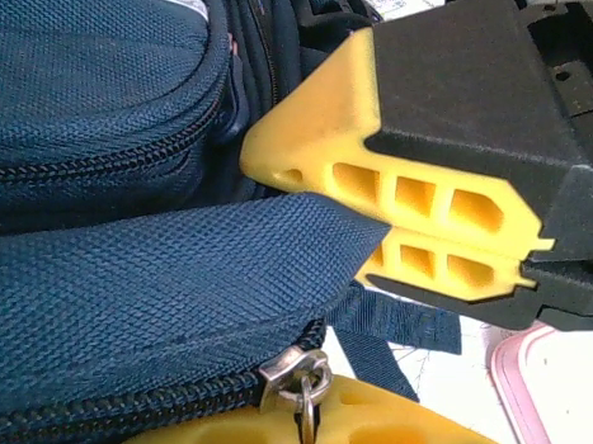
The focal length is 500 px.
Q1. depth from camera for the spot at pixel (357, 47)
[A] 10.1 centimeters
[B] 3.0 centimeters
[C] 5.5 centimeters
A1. [A]

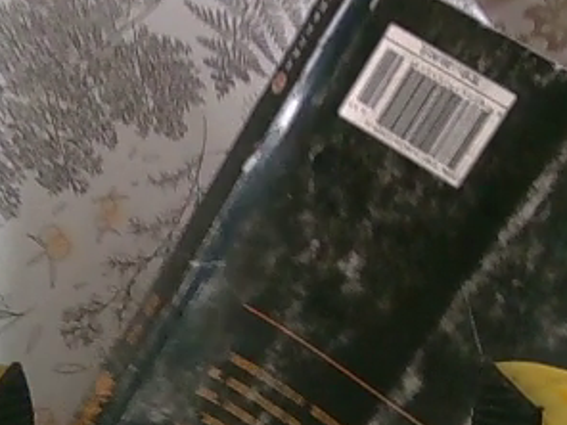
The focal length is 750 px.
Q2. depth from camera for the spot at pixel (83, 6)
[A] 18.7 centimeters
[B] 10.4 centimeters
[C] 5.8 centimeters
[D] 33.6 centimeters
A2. [D]

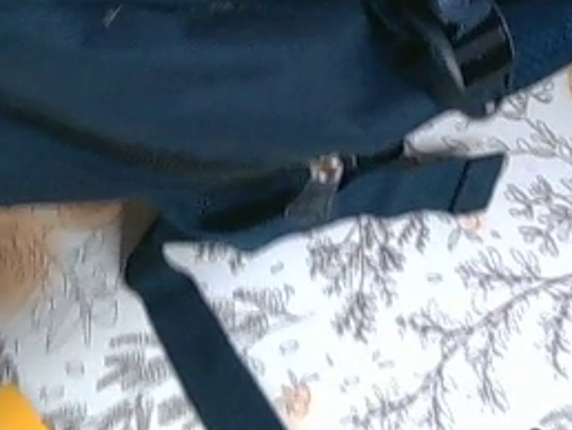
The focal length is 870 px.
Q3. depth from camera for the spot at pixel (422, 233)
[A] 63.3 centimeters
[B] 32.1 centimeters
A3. [B]

